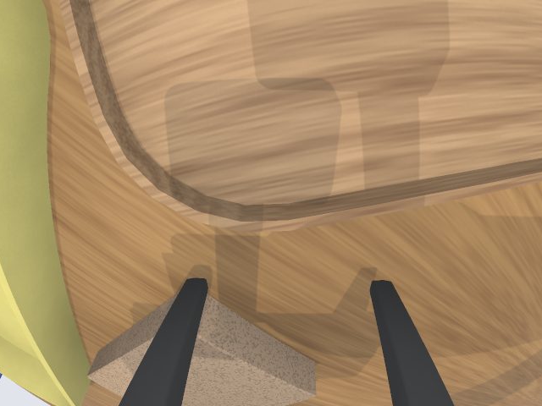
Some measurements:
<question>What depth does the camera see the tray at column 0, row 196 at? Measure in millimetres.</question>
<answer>67</answer>
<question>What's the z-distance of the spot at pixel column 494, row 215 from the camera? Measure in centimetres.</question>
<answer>8.8</answer>
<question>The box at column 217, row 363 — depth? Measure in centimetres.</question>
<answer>10.5</answer>
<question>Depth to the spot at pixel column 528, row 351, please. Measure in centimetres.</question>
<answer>14.0</answer>
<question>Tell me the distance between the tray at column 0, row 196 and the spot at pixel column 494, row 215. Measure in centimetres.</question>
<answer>16.5</answer>
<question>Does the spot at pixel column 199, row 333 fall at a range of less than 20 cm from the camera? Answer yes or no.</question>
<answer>Yes</answer>
